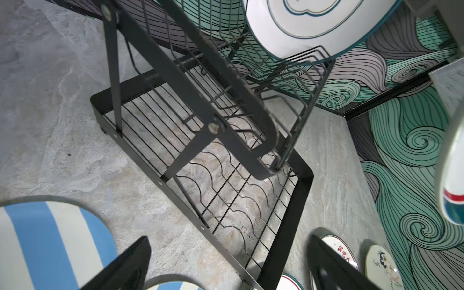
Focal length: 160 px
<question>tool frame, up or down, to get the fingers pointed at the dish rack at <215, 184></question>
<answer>Move down.</answer>
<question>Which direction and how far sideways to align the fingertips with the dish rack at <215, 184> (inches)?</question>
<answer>Best guess: 1.1 inches left.</answer>
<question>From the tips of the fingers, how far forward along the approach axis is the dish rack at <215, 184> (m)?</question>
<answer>0.214 metres.</answer>
